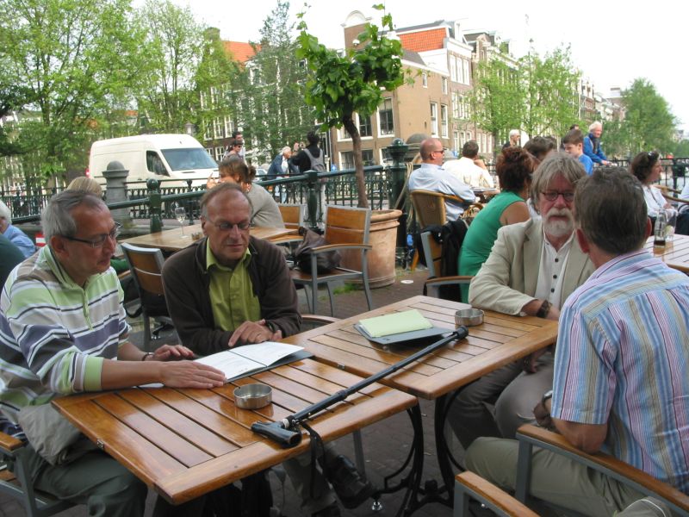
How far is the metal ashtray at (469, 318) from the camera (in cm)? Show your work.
Endpoints: (454, 317), (484, 317)
Physical span ≈ 12.9 cm
Span in the image = 484 - 454 = 30 px
Focal length ≈ 610 px
Distance from the camera = focal length × physical span / span in the image = 610 × 12.9 / 30 = 262.3 cm
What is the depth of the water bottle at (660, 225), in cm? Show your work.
Endpoints: (661, 209), (659, 246)
Physical span ≈ 24.6 cm
Span in the image = √((661 - 659)² + (246 - 209)²) = 37 px
Distance from the camera = focal length × physical span / span in the image = 610 × 24.6 / 37 = 405.6 cm
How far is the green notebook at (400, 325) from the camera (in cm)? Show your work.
Endpoints: (362, 329), (426, 317)
Physical span ≈ 26.5 cm
Span in the image = √((426 - 362)² + (329 - 317)²) = 65 px
Distance from the camera = focal length × physical span / span in the image = 610 × 26.5 / 65 = 248.7 cm
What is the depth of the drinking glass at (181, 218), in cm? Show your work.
Endpoints: (176, 206), (181, 232)
Physical span ≈ 26.0 cm
Span in the image = √((181 - 176)² + (232 - 206)²) = 26 px
Distance from the camera = focal length × physical span / span in the image = 610 × 26.0 / 26 = 610.0 cm
